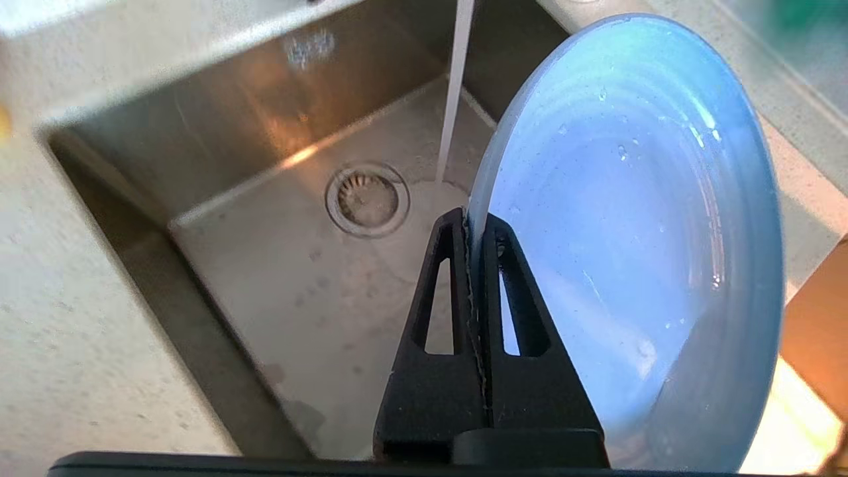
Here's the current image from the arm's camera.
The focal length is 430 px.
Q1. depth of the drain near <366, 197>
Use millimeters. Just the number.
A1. 609

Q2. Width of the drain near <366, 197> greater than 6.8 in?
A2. No

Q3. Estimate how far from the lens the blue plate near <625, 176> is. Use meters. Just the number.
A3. 0.217

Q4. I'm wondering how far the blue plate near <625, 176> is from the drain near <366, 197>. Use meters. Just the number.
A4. 0.434

